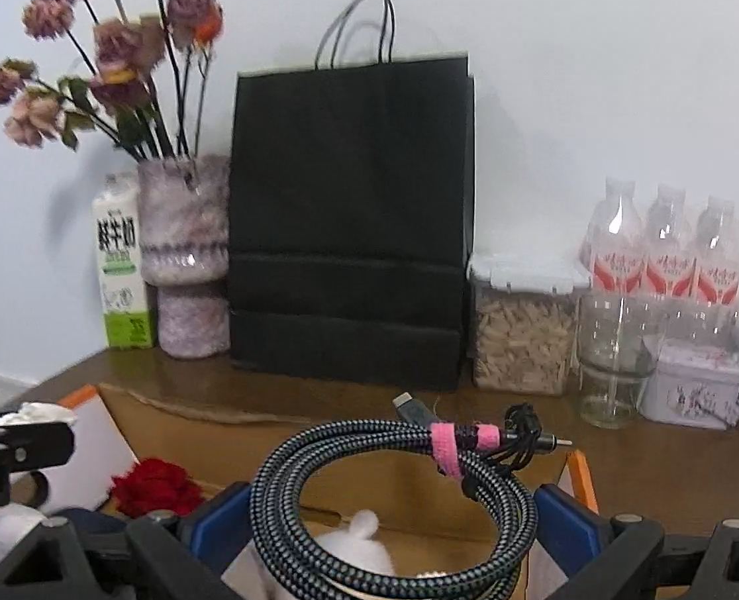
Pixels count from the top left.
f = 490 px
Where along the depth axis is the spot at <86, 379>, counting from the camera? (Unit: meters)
0.522 meters.
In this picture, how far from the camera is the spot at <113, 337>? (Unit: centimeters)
Somewhere near 62.1 centimeters.
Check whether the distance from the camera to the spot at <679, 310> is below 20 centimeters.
no
